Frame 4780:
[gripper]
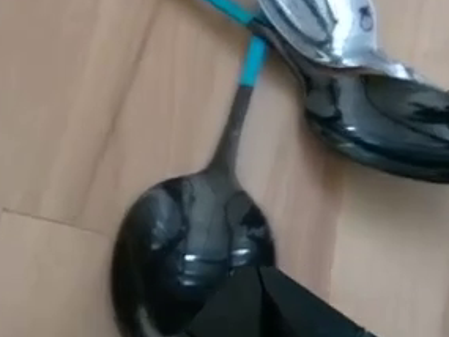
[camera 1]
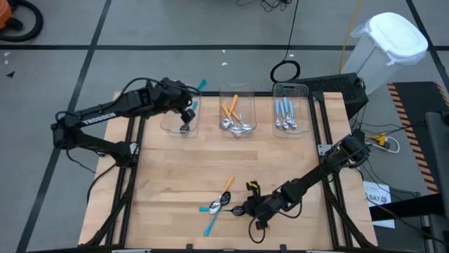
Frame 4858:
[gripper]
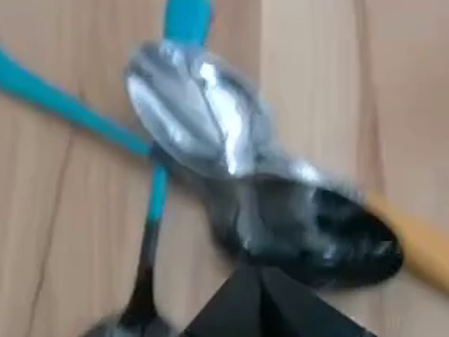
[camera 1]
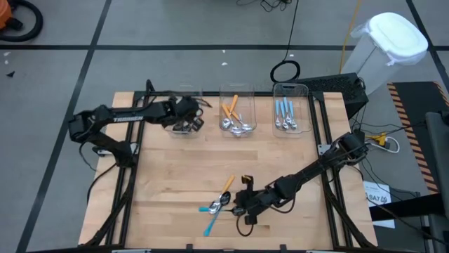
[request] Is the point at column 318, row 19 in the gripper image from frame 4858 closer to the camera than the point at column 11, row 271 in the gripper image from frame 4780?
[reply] no
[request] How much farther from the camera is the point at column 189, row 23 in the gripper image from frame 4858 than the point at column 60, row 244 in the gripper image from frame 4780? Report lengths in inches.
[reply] 3.3 in
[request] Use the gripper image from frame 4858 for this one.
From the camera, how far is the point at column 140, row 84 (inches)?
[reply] 7.0 in
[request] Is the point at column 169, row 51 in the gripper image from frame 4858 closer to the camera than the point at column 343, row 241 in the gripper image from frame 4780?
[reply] no
